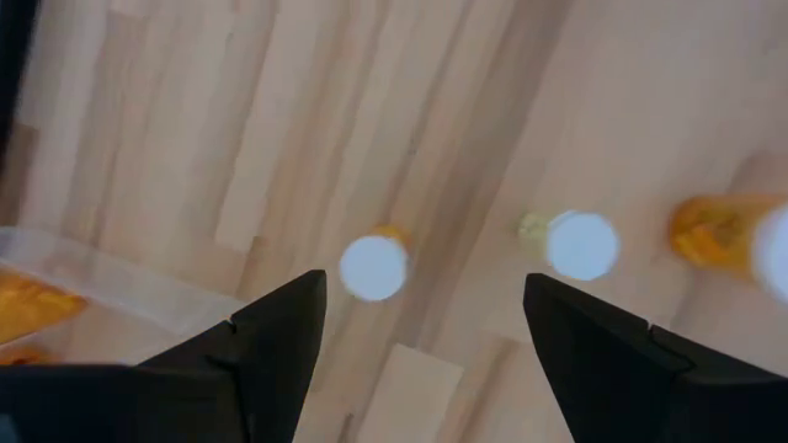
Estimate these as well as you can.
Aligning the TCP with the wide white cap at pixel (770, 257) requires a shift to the right.
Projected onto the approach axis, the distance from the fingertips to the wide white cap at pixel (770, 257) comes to 3.6 cm.
